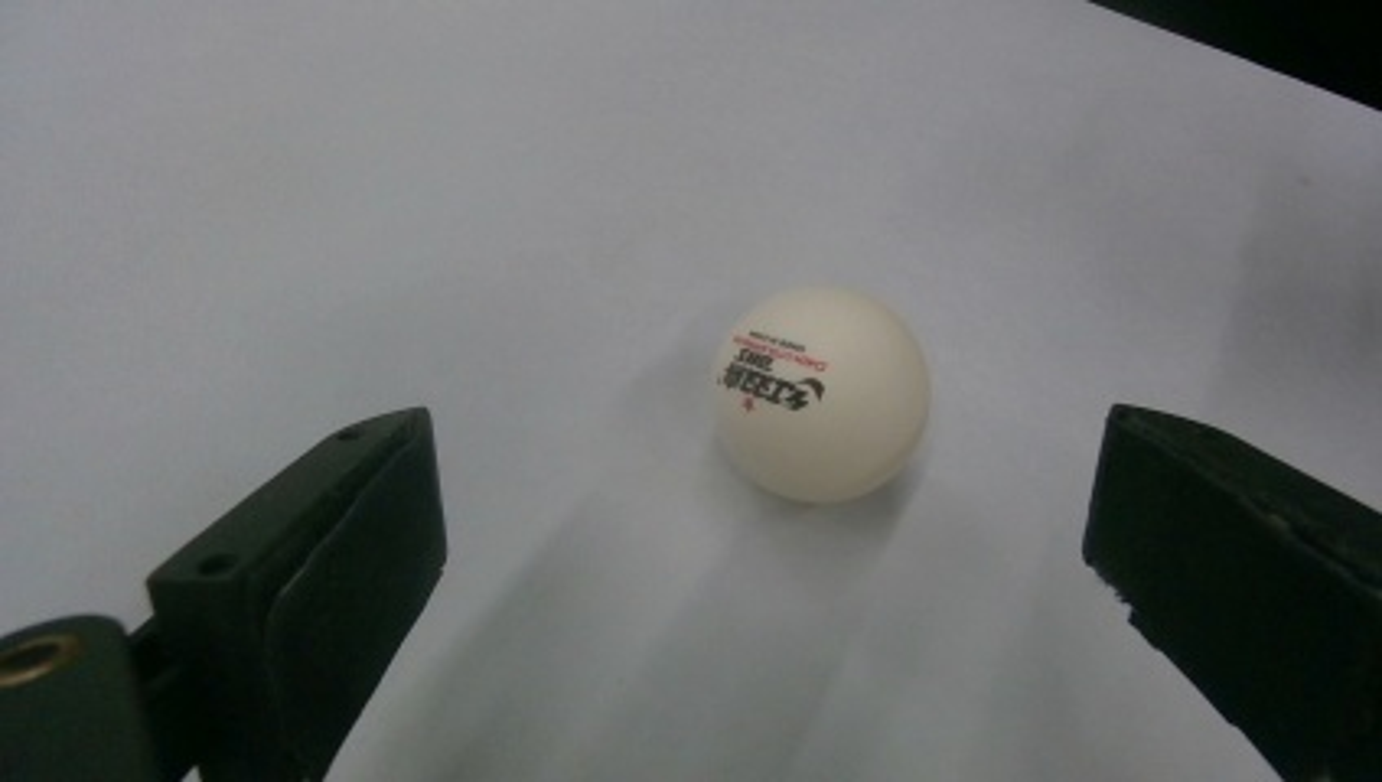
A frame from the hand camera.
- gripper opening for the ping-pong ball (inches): 1.4
